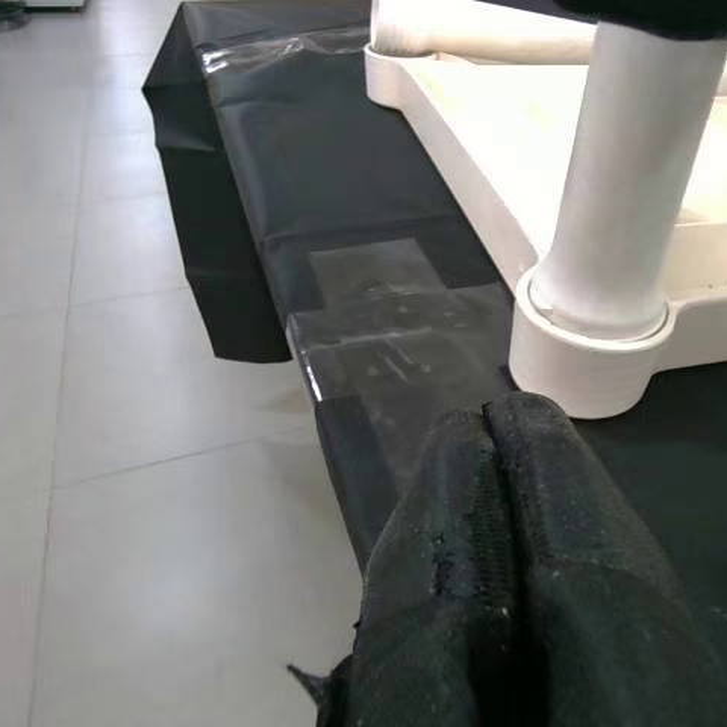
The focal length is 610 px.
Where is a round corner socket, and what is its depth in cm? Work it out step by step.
Position in the image: (597, 377)
Edge pixels: (512, 329), (652, 375)
Span in the image = sqrt((652 - 512)**2 + (375 - 329)**2) = 147 px
Physical span ~ 4.7 cm
Distance from the camera = focal length * physical span / span in the image = 610 * 4.7 / 147 = 19.5 cm
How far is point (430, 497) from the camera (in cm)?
7.1
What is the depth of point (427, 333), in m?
0.234
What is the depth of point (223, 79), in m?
0.427
